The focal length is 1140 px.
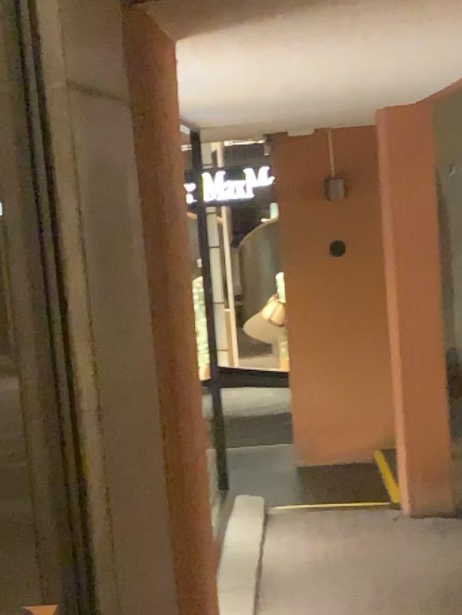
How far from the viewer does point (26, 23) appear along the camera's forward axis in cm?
166

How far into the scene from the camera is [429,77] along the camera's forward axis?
4.57 meters

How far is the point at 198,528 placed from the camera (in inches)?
106

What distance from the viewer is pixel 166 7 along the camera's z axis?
2.24 meters

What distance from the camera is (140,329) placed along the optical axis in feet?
6.86

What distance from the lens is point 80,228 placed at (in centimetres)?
177

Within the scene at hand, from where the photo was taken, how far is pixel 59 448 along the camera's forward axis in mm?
1752
